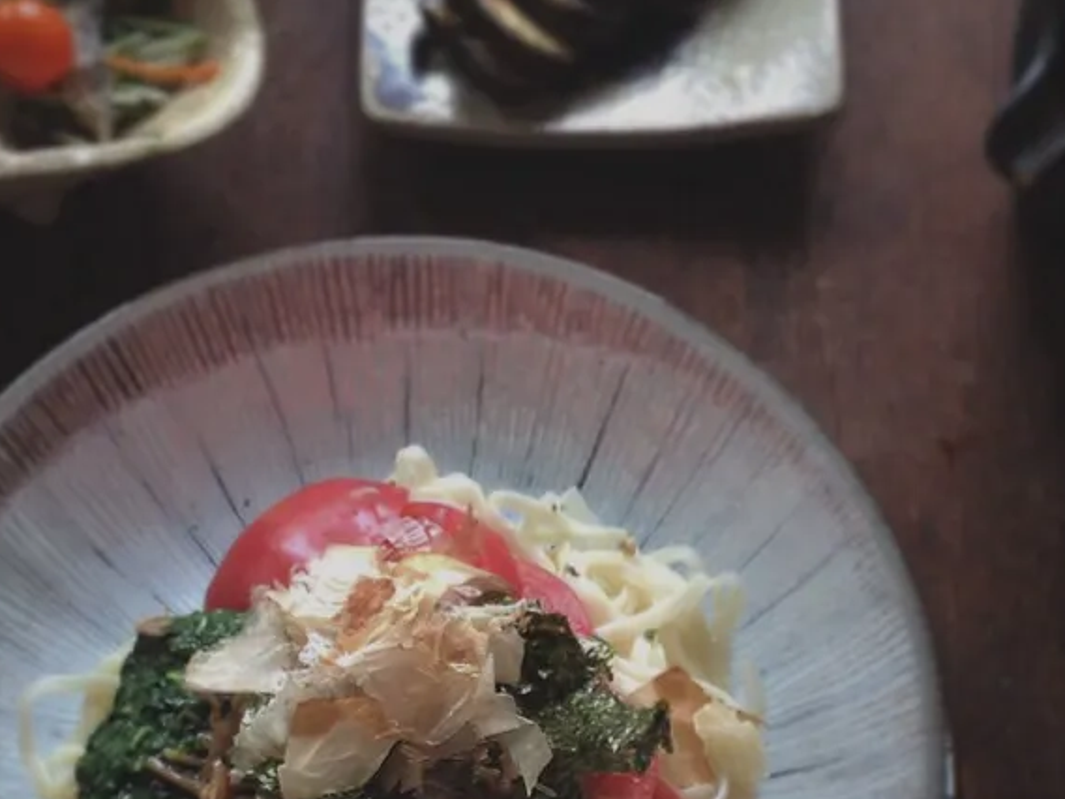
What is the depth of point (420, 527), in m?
0.411
